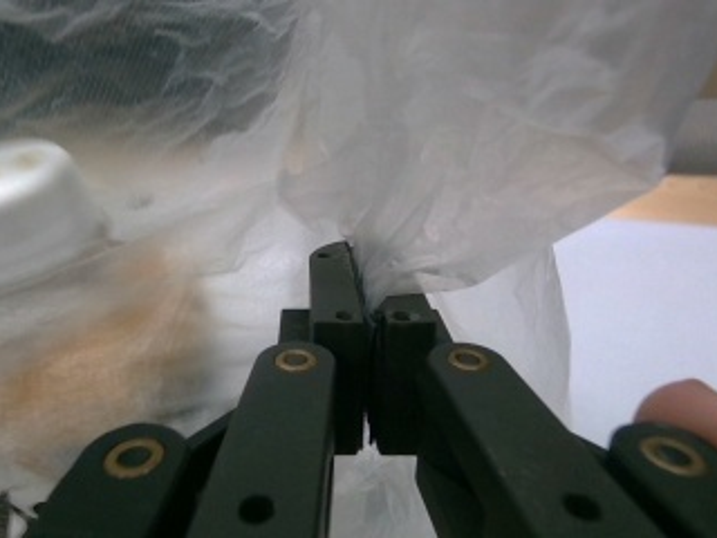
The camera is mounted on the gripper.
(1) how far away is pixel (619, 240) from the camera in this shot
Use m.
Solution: 0.316m
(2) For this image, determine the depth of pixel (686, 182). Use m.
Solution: 0.389m
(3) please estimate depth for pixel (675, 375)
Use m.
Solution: 0.235m
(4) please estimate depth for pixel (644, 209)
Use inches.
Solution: 14.5in
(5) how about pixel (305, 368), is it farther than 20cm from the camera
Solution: no
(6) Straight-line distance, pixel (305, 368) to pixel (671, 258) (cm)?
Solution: 29.6cm
